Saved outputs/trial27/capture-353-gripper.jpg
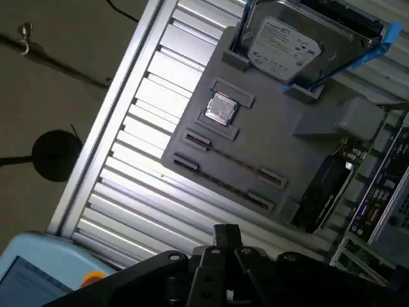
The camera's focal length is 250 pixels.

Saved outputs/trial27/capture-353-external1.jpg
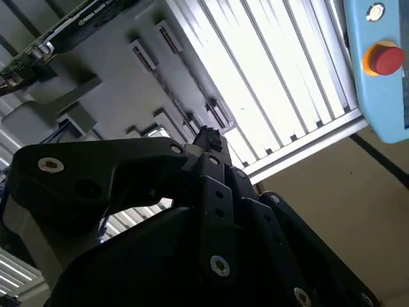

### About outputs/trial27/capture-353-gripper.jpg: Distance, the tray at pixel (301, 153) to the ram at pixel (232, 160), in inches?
4 in

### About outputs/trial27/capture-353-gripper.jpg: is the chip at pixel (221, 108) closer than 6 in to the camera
no

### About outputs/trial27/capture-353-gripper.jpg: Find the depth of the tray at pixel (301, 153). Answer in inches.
13 in

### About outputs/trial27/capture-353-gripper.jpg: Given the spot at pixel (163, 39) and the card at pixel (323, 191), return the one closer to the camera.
the card at pixel (323, 191)

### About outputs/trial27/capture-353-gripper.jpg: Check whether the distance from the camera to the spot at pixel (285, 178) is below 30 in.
yes

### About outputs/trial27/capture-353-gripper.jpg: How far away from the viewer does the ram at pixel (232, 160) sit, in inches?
13 in

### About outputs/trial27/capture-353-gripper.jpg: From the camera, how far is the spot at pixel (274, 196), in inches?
14 in

